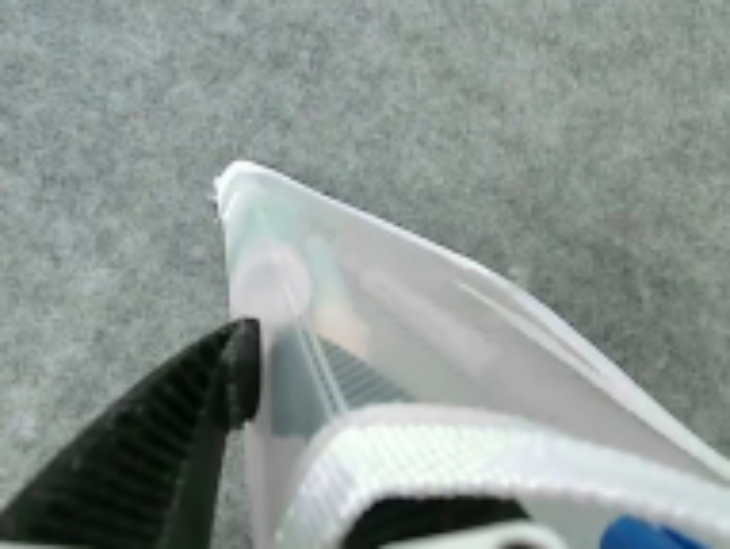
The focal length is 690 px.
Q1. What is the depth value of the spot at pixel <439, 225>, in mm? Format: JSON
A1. {"estimate_mm": 295}

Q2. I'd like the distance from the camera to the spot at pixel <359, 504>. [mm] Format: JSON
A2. {"estimate_mm": 87}

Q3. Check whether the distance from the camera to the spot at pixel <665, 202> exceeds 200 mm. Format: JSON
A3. {"estimate": true}

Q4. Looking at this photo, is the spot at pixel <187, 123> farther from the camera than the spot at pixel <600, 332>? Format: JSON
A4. {"estimate": false}

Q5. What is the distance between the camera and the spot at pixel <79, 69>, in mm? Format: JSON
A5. {"estimate_mm": 256}

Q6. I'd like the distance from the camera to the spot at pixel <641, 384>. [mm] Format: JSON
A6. {"estimate_mm": 320}

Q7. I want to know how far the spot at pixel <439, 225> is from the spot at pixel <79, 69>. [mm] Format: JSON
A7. {"estimate_mm": 159}

